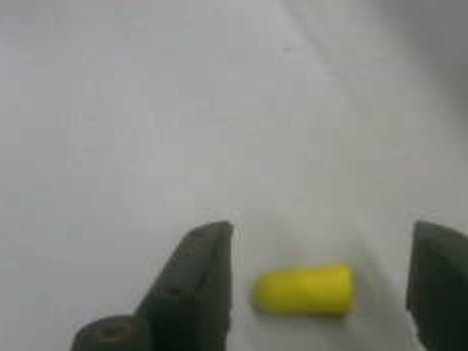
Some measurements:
Point to the small yellow earplug, then give the depth in inches.
Answer:
x=304, y=289, 4.3 inches
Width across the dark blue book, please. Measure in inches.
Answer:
Not in the image.
